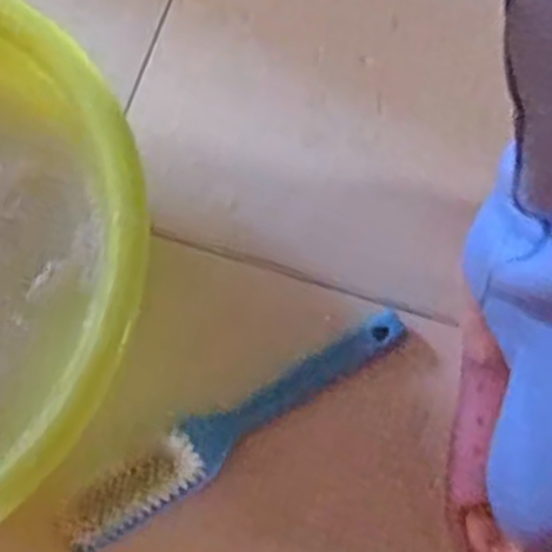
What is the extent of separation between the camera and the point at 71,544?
0.517 m

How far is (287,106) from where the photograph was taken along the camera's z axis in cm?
61.9

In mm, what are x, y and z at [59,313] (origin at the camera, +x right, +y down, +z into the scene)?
(-121, 21, 523)

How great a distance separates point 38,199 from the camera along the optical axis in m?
0.536

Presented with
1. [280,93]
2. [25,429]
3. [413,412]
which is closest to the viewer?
[25,429]

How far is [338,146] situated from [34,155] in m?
0.194

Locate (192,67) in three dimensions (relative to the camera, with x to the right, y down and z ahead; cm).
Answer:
(-5.6, -13.9, 62.5)

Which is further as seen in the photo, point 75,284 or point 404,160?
point 404,160

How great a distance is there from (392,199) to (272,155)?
0.083m

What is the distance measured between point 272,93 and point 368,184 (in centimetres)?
9.2

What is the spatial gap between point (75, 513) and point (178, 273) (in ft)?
0.504

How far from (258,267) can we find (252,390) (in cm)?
7.7

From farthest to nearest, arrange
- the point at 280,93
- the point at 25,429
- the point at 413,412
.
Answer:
the point at 280,93, the point at 413,412, the point at 25,429

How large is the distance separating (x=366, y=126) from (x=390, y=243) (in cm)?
8.4

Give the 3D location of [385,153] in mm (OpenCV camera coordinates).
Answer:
(69, -78, 602)

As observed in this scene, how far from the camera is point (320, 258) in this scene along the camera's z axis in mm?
582

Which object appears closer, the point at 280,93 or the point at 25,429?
the point at 25,429

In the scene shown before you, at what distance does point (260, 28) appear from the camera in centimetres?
63.5

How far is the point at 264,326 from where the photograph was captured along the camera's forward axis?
0.566 meters

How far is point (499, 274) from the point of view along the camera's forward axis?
0.439m

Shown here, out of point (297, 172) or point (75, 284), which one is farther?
point (297, 172)

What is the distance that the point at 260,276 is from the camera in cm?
57.8

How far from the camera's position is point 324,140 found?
61.1 cm
